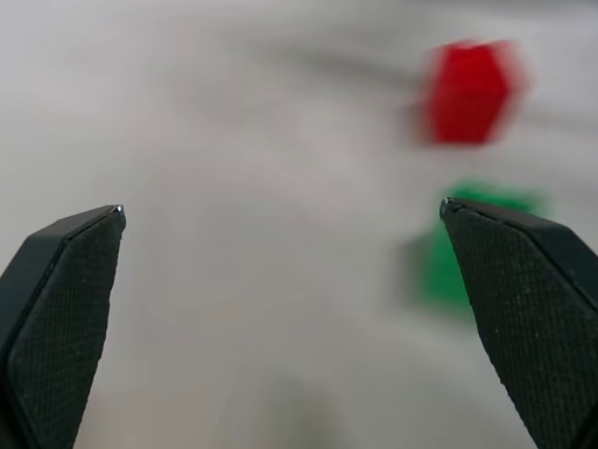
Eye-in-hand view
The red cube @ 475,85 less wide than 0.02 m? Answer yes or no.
no
